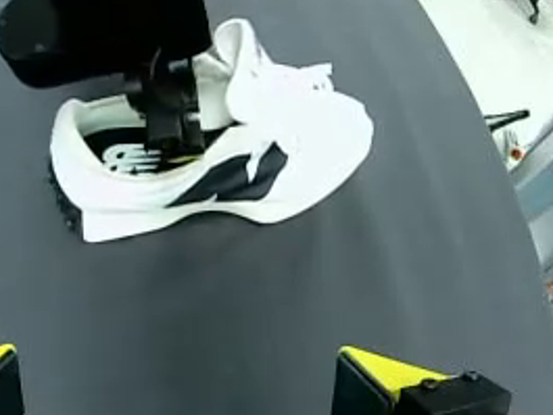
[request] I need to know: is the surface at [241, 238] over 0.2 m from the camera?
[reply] Yes
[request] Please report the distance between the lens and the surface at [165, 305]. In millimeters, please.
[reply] 335 mm
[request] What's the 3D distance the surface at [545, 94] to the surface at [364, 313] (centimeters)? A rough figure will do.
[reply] 230 cm
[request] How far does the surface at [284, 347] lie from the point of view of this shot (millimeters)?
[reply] 348 mm
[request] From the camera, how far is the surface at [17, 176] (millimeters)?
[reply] 345 mm
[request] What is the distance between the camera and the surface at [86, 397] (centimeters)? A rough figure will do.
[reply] 29 cm
